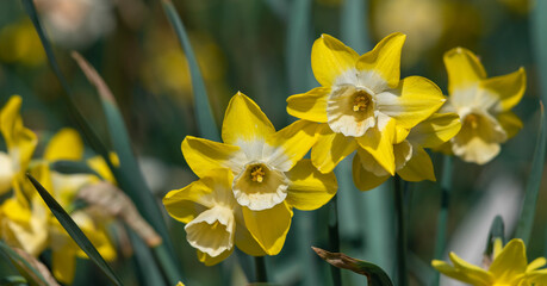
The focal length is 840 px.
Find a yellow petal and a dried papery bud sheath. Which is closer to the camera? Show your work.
Yellow petal: pixel (411, 101), depth ≈ 36.7 cm
Dried papery bud sheath: pixel (118, 209), depth ≈ 44.6 cm
Comparison: 36.7 < 44.6
Closer: yellow petal
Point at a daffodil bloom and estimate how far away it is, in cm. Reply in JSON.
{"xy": [263, 169], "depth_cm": 38.4}
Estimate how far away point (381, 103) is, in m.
0.37
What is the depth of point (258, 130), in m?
0.37
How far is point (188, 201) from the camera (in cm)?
37.6
